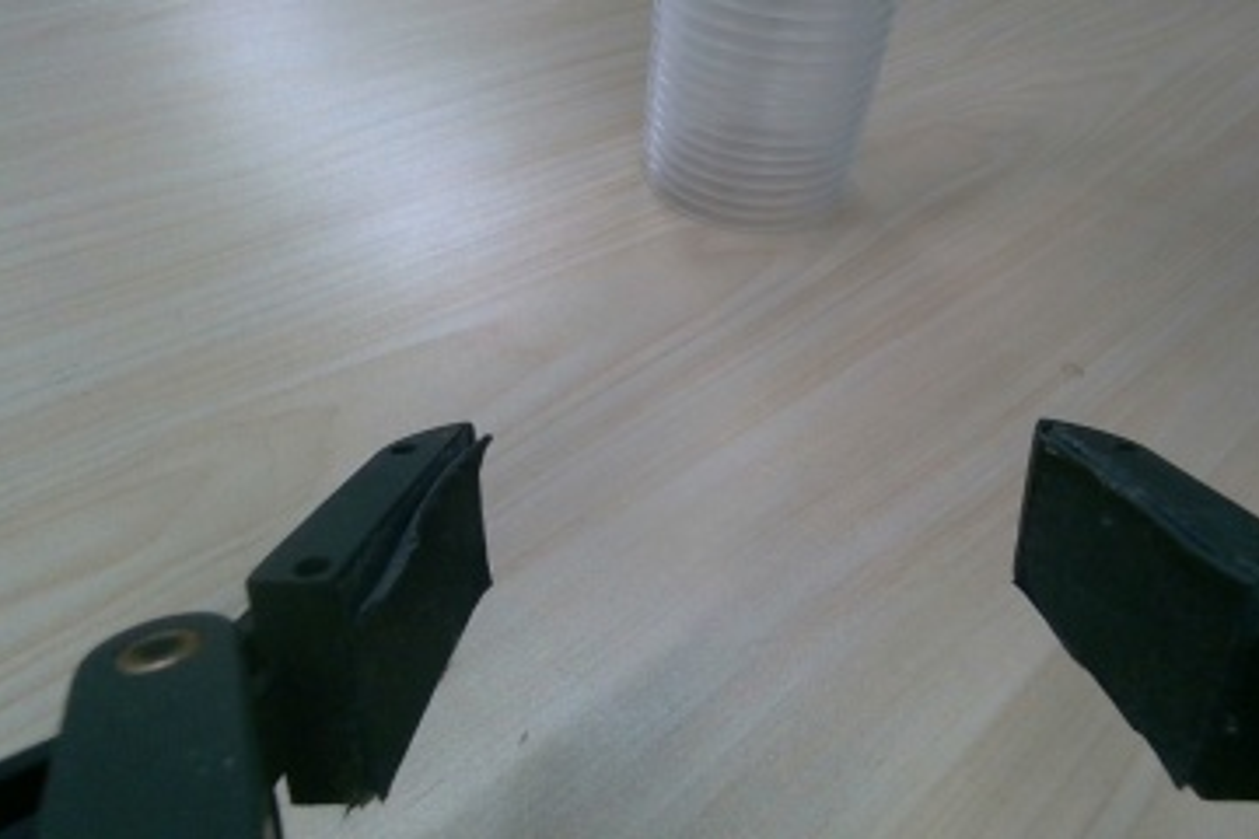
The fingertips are 5.5 cm off the table.
